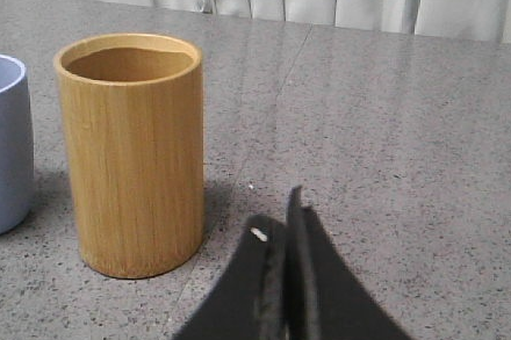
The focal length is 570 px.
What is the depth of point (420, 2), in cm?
76.4
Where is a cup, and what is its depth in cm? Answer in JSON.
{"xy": [130, 87], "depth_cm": 29.7}
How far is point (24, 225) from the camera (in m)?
0.392
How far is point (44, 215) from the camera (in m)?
0.402
